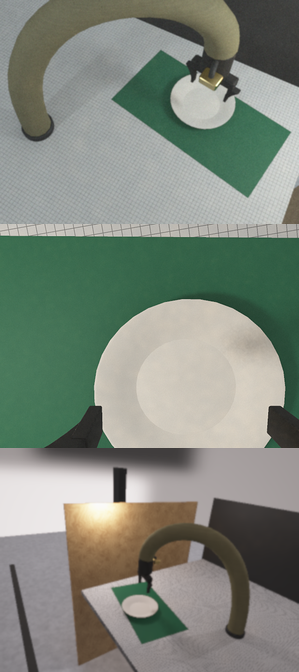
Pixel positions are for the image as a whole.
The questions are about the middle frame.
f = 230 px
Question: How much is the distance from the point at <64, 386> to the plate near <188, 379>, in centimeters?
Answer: ~14.1 centimeters.

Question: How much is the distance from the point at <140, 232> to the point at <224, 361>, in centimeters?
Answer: ~16.4 centimeters.

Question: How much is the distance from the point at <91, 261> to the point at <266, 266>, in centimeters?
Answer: ~18.6 centimeters.

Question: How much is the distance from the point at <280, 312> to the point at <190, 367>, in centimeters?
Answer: ~11.2 centimeters.

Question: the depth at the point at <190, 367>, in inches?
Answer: ~9.7 inches.

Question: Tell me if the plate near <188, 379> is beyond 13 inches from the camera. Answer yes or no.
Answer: No.

